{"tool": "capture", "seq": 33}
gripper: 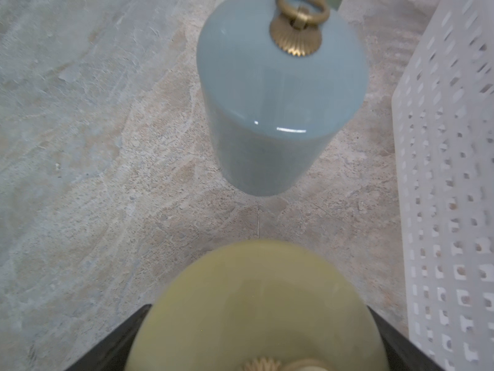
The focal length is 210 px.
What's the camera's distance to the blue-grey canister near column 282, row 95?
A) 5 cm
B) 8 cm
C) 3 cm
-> B
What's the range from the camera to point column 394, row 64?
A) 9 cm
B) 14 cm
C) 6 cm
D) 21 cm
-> D
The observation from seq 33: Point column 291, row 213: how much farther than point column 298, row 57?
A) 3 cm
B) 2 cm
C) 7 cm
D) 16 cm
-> C
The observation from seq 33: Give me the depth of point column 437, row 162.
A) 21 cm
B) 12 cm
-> B
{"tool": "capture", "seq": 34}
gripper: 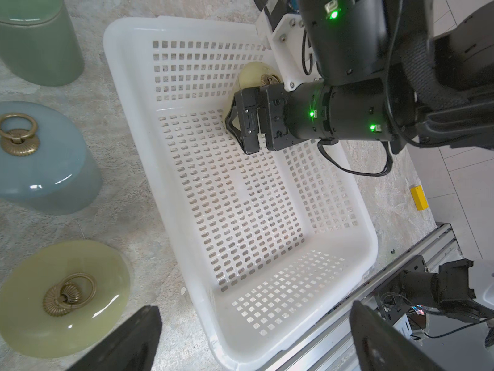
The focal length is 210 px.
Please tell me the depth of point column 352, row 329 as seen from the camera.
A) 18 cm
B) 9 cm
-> B
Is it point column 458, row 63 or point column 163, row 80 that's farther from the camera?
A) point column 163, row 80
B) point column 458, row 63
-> A
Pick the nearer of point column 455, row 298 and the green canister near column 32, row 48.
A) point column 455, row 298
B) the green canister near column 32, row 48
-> B
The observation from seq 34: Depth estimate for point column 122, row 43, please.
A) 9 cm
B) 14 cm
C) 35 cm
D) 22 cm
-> D
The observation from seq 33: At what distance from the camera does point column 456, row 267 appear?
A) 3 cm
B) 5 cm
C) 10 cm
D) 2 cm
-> C
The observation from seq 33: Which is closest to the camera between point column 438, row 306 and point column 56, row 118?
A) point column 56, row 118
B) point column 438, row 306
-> B
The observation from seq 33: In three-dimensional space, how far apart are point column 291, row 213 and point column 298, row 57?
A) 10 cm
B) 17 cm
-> A
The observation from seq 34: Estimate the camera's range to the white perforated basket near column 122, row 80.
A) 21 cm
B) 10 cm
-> A
